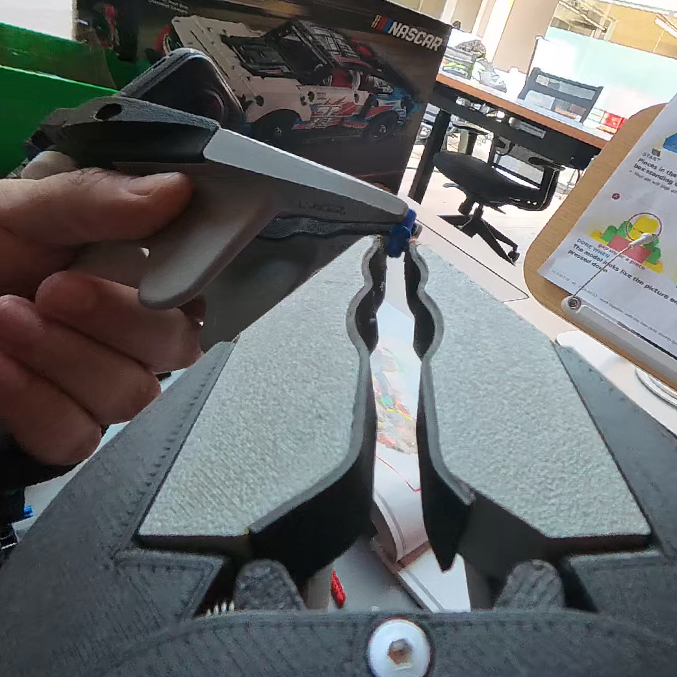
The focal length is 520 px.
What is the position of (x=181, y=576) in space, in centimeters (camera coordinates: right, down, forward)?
(-1.7, 2.7, 6.5)

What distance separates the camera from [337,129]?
72.6 cm

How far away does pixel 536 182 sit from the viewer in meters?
2.606

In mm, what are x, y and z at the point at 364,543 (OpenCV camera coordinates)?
(16, 105, 282)

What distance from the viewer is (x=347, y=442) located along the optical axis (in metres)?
0.078

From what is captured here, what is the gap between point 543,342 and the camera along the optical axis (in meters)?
0.093

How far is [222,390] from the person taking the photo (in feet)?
0.293

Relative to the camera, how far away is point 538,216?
3795 millimetres

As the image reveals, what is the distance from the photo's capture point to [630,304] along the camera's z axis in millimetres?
429

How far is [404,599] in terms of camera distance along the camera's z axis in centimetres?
26.2

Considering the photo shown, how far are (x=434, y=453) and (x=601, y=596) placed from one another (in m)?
0.026

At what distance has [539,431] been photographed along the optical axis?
0.077 m

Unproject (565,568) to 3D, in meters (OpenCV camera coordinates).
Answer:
(0.027, 0.027, 0.062)
